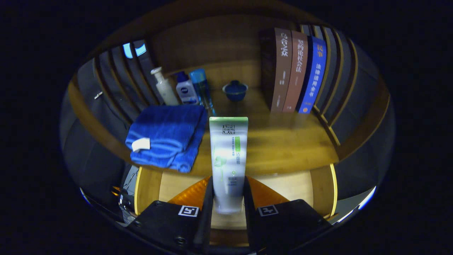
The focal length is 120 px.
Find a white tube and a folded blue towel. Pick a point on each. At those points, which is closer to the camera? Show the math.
White tube: pixel (228, 156), depth ≈ 10.9 cm
Folded blue towel: pixel (166, 136), depth ≈ 18.2 cm
Compare the depths: 10.9 < 18.2
Closer: white tube
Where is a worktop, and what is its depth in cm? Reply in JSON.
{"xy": [283, 145], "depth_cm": 20.9}
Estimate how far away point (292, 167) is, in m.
0.177
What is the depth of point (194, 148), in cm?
22.2
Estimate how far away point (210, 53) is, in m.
0.273
